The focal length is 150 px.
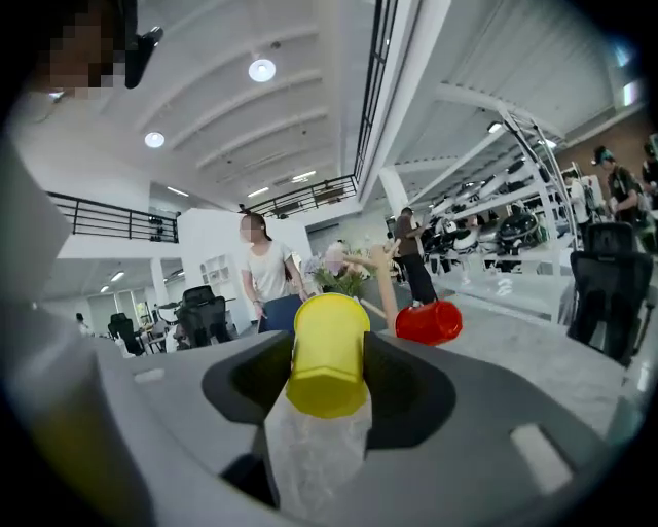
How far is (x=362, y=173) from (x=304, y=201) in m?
2.585

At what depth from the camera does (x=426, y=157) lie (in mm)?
2751

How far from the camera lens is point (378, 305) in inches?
113.17

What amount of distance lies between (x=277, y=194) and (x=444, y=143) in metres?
7.714

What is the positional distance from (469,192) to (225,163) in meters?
7.792

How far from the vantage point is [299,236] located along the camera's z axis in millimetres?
3499

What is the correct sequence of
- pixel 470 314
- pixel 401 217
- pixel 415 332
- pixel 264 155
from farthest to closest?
pixel 264 155, pixel 401 217, pixel 470 314, pixel 415 332

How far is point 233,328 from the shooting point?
324.8cm

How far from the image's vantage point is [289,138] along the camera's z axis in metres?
5.233

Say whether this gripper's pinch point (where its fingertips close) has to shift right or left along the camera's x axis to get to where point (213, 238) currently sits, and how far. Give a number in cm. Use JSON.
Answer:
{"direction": "left", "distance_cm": 307.2}

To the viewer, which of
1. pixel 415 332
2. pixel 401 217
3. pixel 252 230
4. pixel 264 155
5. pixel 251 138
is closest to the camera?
pixel 415 332

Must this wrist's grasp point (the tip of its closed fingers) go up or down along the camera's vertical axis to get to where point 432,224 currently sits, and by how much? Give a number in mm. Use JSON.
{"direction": "up", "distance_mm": 447}

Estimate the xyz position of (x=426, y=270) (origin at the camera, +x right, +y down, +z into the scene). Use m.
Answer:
(1.336, 0.183, 1.944)

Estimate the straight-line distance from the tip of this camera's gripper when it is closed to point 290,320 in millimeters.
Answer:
1016

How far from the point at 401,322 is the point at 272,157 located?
777.9 centimetres

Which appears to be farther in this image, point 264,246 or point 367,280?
point 367,280

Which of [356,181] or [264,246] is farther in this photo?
[356,181]

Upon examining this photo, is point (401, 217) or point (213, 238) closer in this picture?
point (401, 217)

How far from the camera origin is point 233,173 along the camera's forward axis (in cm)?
603.9

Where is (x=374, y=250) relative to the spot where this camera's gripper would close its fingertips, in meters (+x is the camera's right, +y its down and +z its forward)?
(0.075, -0.063, 0.122)

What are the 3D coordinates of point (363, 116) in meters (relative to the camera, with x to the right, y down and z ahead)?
(0.706, -2.919, 2.547)

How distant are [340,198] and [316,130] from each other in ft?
10.307

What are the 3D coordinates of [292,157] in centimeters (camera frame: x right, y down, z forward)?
(-171.9, -459.4, 641.0)

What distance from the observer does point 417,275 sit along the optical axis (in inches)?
76.06

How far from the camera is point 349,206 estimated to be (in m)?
4.858

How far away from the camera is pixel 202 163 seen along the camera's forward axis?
15.296 feet

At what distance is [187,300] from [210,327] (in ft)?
1.165
